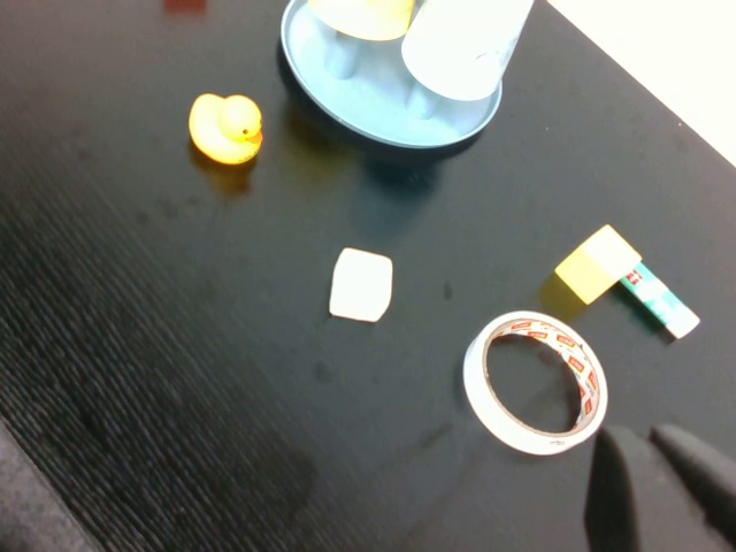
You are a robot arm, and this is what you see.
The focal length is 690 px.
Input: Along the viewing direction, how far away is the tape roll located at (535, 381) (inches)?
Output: The tape roll located at (535, 381) sits about 18.7 in away.
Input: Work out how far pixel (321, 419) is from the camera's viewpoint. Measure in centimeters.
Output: Close to 42.3 cm.
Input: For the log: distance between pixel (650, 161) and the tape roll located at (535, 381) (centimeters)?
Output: I get 28.1 cm.
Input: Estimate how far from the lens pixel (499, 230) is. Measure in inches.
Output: I'd say 21.4 in.
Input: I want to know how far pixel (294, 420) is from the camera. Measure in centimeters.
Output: It's roughly 41.8 cm from the lens.
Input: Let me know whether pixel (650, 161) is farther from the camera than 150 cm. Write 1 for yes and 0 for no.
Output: 0
